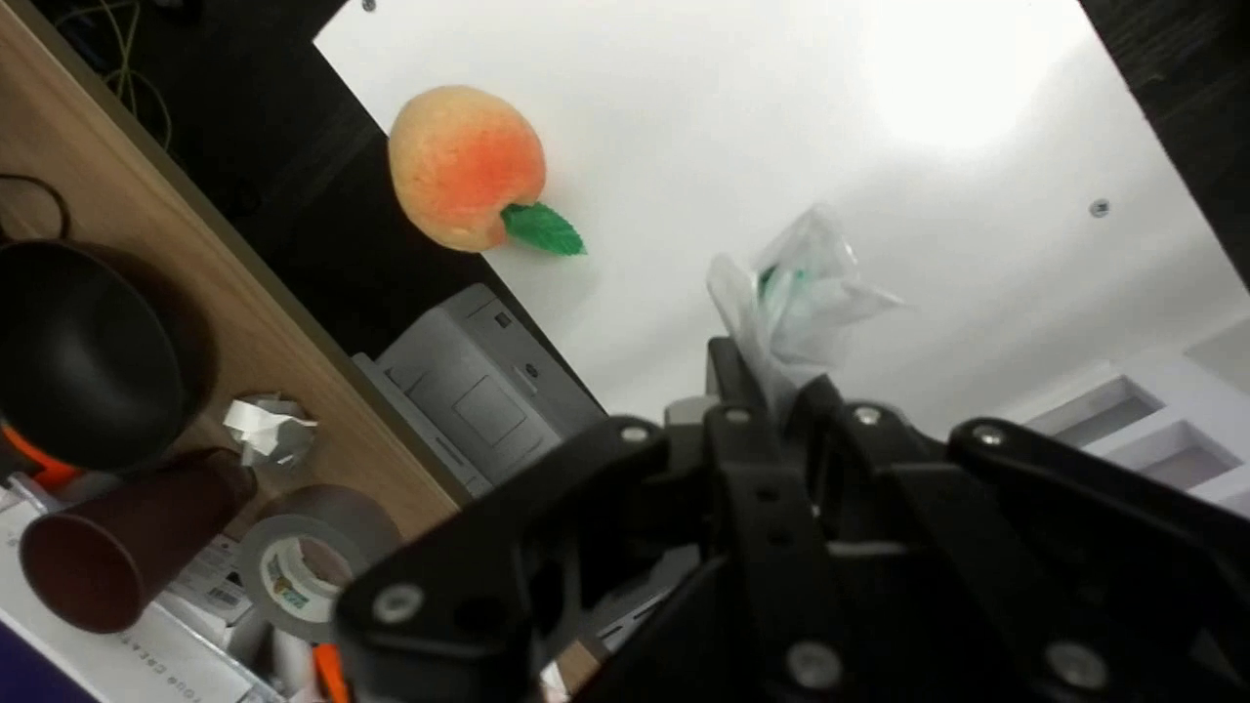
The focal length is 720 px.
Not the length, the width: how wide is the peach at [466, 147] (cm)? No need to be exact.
About 7 cm.
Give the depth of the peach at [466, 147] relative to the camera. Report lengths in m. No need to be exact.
About 0.36 m.
